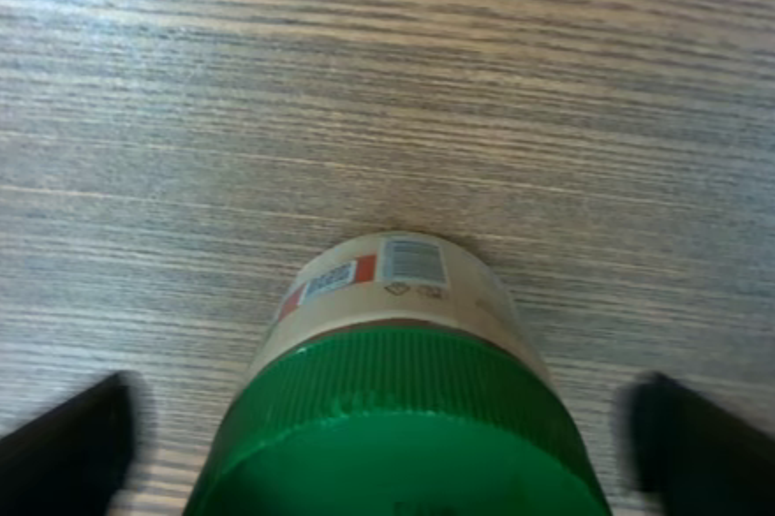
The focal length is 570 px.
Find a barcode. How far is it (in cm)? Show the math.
Location: (413, 259)
Edges: (384, 258), (441, 263)
Apparent size = sqrt((441 - 384)^2 + (263 - 258)^2) = 57 px
True size: about 1.3 cm
Depth = focal length * true size / apparent size = 570 * 1.3 / 57 = 13.0 cm
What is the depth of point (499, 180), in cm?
15.2
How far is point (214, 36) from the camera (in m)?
0.15
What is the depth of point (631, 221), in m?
0.15
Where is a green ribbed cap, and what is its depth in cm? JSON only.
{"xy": [400, 418], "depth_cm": 7.8}
